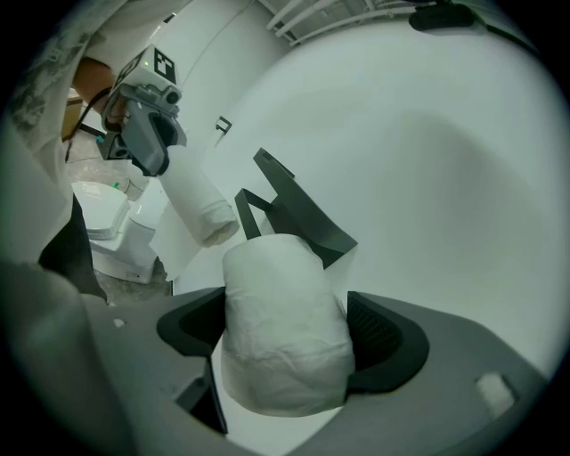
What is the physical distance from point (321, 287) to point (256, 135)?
54.1 cm

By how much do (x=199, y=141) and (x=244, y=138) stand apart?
43.22 inches

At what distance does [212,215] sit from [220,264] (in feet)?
0.955

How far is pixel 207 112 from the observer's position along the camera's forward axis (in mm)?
1024

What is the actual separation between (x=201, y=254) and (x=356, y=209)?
1.698 ft

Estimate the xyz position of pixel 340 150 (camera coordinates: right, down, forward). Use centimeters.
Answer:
(9.2, -12.8, 20.2)

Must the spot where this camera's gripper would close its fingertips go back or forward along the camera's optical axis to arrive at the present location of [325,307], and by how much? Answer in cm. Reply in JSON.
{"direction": "back", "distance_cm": 4.0}

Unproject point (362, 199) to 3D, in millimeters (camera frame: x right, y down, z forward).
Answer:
(100, -35, 163)

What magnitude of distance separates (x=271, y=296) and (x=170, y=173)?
0.483 ft

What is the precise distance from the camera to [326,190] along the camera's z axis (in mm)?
200

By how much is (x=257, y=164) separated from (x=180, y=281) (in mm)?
796

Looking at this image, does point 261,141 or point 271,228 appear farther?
point 261,141

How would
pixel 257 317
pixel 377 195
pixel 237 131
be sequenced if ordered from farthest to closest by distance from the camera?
1. pixel 237 131
2. pixel 377 195
3. pixel 257 317

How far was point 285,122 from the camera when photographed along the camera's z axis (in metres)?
0.342

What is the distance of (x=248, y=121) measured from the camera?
57.9 centimetres

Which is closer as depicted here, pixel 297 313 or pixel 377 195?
pixel 297 313

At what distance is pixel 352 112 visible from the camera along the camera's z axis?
0.670 ft

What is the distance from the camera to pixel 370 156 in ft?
0.545

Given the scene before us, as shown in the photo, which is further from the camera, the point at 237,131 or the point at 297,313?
the point at 237,131

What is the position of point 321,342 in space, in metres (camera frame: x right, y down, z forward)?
(0.018, 0.059, 0.054)

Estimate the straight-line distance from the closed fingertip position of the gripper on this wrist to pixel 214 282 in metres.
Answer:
0.341

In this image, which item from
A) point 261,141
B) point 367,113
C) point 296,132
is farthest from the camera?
point 261,141

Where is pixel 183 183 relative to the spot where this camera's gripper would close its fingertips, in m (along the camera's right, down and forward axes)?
(-0.092, -0.093, 0.001)

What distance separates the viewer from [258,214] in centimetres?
28.6

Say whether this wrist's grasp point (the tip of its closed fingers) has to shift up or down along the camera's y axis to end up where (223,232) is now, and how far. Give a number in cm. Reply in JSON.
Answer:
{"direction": "up", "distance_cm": 4.7}

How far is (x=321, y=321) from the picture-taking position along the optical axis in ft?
0.200

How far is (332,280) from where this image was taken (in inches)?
6.22
